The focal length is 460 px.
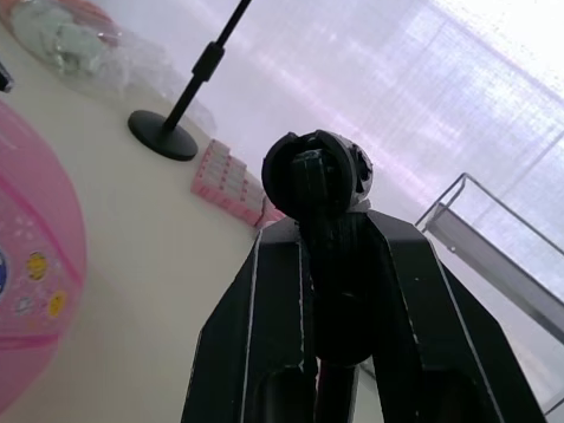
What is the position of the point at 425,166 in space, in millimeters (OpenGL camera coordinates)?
(242, 77, -767)

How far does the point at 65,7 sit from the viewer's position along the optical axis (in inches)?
26.02

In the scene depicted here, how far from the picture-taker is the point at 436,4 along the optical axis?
716 mm

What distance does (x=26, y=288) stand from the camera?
201mm

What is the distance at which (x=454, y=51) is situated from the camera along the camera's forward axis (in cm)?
71.7

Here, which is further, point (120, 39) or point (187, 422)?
point (120, 39)

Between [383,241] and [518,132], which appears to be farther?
[518,132]

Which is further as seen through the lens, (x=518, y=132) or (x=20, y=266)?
(x=518, y=132)

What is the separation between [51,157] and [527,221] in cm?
71.1

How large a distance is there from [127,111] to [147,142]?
6.8 cm

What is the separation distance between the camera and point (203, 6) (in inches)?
34.59

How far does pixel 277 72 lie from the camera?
84.1 centimetres

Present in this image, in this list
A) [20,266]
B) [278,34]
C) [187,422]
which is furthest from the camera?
[278,34]

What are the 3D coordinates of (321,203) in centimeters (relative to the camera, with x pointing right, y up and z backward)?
(0.7, 0.1, -8.5)

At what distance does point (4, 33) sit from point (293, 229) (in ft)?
2.429

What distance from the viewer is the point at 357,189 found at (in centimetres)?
8.8

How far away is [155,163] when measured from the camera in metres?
0.619

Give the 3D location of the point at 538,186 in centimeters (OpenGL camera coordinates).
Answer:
(40.1, 4.0, -70.1)

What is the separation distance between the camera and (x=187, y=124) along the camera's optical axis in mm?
754

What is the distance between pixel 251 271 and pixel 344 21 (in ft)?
2.590

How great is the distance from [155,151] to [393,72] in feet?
1.353

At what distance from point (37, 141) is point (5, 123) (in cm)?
1.7

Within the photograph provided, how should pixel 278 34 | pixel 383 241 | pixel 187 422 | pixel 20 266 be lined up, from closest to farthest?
pixel 187 422 → pixel 383 241 → pixel 20 266 → pixel 278 34
